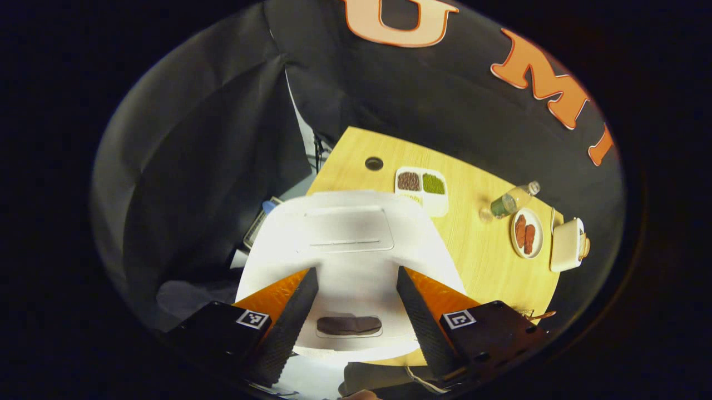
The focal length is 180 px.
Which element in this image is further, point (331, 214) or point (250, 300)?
point (331, 214)

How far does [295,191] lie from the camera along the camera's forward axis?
4.088ft

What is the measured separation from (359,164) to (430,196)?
0.786 feet

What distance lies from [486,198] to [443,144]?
28.0 centimetres

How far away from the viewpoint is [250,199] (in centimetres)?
77.8

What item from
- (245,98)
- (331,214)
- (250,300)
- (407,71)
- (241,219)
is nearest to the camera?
(250,300)

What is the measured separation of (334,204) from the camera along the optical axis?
0.949ft

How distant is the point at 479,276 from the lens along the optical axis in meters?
0.350

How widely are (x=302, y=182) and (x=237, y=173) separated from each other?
0.701m

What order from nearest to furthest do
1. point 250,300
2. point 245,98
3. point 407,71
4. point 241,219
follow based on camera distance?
point 250,300, point 407,71, point 245,98, point 241,219

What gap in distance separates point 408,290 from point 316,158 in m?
1.229

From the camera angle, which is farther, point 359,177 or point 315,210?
point 359,177

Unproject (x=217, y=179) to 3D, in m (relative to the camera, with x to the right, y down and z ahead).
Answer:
(-0.515, -0.092, 0.514)

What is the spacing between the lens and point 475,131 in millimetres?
454

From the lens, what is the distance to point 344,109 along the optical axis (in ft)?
2.301

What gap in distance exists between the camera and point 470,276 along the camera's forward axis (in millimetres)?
354

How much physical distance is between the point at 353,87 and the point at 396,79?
196mm

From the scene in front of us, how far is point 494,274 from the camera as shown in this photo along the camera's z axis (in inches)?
13.44

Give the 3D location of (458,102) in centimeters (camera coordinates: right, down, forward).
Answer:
(31.4, -34.4, 39.5)

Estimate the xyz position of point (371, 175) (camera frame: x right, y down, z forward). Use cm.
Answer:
(4.6, -8.7, 51.4)

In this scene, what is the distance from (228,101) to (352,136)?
0.476 meters

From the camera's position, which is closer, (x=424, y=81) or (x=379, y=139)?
(x=424, y=81)

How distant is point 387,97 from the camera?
0.527m
